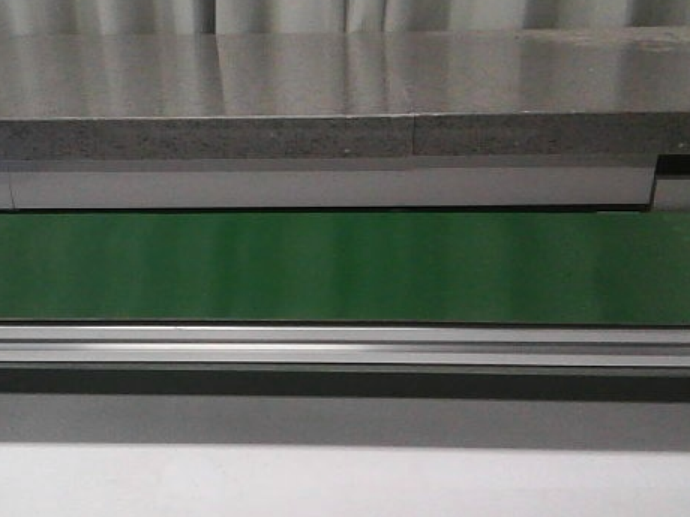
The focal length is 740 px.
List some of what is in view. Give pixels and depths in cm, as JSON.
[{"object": "green conveyor belt", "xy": [482, 268], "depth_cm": 40.4}, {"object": "grey stone countertop slab", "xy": [122, 98], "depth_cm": 131.3}]
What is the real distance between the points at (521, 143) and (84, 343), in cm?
43.8
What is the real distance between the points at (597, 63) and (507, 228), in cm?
92.9
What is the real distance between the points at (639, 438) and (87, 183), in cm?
51.7
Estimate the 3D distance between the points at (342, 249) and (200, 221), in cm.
10.1
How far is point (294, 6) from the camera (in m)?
1.211
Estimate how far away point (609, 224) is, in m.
0.461
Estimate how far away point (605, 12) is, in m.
1.215
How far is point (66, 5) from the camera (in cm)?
128.5
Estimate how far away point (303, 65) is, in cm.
124.3
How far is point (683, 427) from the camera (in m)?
0.383
